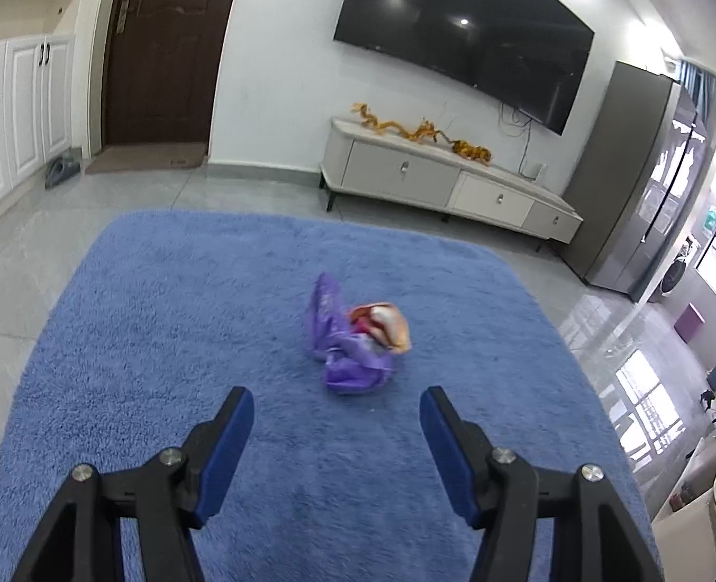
The range from the camera to the blue rug near (173, 320) is 24.1 centimeters.
The nearer to the camera, of pixel (411, 405) and the dark TV near (469, 40), is pixel (411, 405).
The estimated depth of pixel (279, 303) from the camera is 29.1 centimeters.
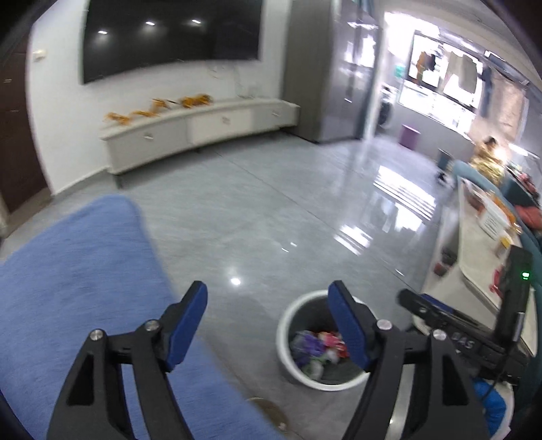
The range from the camera to pixel (403, 221) is 116.2 centimeters.
The nearer to the camera, of the long white cabinet near (203, 128) and pixel (205, 399), is pixel (205, 399).
The estimated depth of pixel (221, 136) from the camera is 157.0 centimeters.
